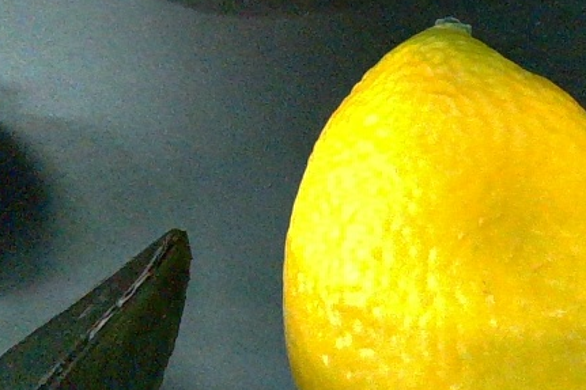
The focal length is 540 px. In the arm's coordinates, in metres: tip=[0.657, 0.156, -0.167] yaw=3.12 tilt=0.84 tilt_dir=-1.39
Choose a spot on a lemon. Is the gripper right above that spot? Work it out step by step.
Lemon: at (476, 247)
Where the gripper would land: (416, 251)
Error right in the picture ≈ 0.012 m
Error up in the picture ≈ -0.002 m
Picture right, in the arm's axes = (cos(yaw), sin(yaw)) = (cos(3.12), sin(3.12)) = (-1.000, 0.022)
Picture up, in the arm's axes = (-sin(yaw), cos(yaw)) = (-0.022, -1.000)
Move = error right × picture right + error up × picture up = 0.012 × (-1.000, 0.022) + (-0.002) × (-0.022, -1.000) = (-0.012, 0.002) m
New position = tip + move = (0.657, 0.156) + (-0.012, 0.002) = (0.645, 0.158) m
Distance to move = √((-0.012)² + 0.002²) = 0.012 m
Lined up (within 0.02 m)? 0.012 < 0.02, so yes
